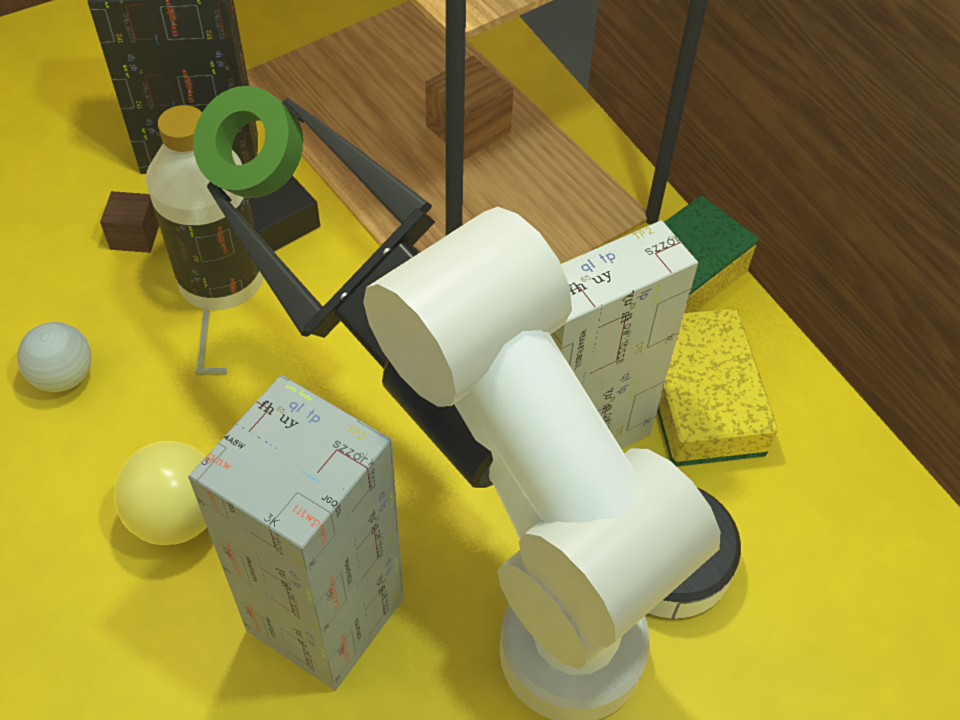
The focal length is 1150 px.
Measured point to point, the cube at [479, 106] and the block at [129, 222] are 288mm apart.
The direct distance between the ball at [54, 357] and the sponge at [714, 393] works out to 454mm.
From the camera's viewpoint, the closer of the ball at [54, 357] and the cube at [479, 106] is the ball.
